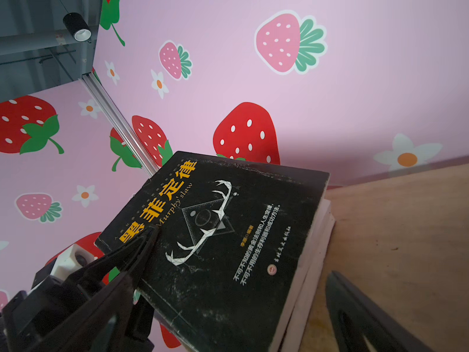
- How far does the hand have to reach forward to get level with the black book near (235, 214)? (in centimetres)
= 7.0
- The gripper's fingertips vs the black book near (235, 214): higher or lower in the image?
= lower
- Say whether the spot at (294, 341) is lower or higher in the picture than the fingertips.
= lower
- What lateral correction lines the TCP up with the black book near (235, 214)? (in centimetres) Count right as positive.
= 0.4
